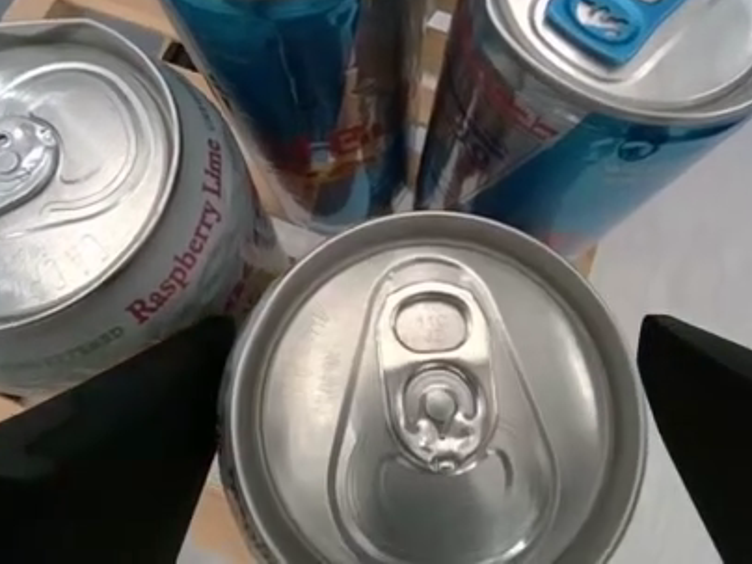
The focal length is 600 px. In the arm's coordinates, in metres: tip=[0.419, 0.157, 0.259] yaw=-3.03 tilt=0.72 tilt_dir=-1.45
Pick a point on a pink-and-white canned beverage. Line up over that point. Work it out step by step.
Pink-and-white canned beverage: at (41, 222)
Going straight down, the gripper lands at: (431, 340)
Gap right in the picture ≈ -0.061 m
Gap up in the picture ≈ 0.014 m
Picture right, in the arm's axes = (cos(yaw), sin(yaw)) = (cos(-3.03), sin(-3.03)) = (-0.994, -0.111)
Picture up, in the arm's axes = (-sin(yaw), cos(yaw)) = (0.111, -0.994)
Move = gap right × picture right + gap up × picture up = -0.061 × (-0.994, -0.111) + 0.014 × (0.111, -0.994) = (0.062, -0.007) m
Target = tip + move = (0.419, 0.157) + (0.062, -0.007) = (0.481, 0.150) m
Distance to move = √(0.062² + (-0.007)²) = 0.062 m
Lined up before the move (within 0.02 m)? 0.062 ≥ 0.02, so no
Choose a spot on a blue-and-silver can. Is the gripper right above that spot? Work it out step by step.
Blue-and-silver can: at (637, 21)
Going straight down, the gripper lands at: (431, 340)
Gap right in the picture ≈ 0.027 m
Gap up in the picture ≈ 0.035 m
Picture right, in the arm's axes = (cos(yaw), sin(yaw)) = (cos(-3.03), sin(-3.03)) = (-0.994, -0.111)
Picture up, in the arm's axes = (-sin(yaw), cos(yaw)) = (0.111, -0.994)
Move = gap right × picture right + gap up × picture up = 0.027 × (-0.994, -0.111) + 0.035 × (0.111, -0.994) = (-0.023, -0.038) m
Target = tip + move = (0.419, 0.157) + (-0.023, -0.038) = (0.396, 0.119) m
Distance to move = √((-0.023)² + (-0.038)²) = 0.044 m
Lined up (within 0.02 m)? 0.044 ≥ 0.02, so no
